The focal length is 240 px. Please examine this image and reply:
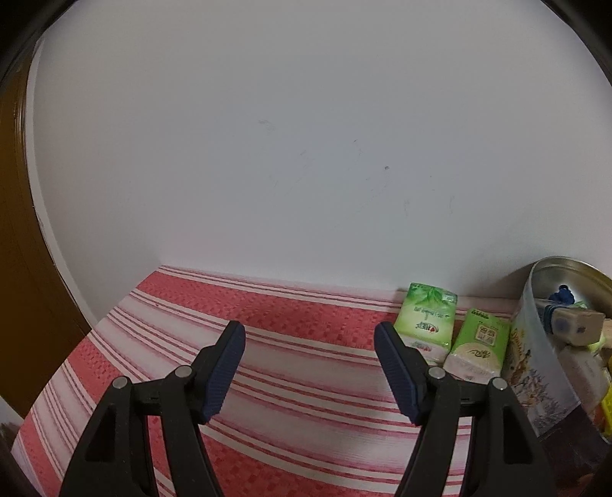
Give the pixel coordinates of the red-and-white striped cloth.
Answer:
[268, 344]

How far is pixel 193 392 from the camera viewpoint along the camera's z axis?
0.07 metres
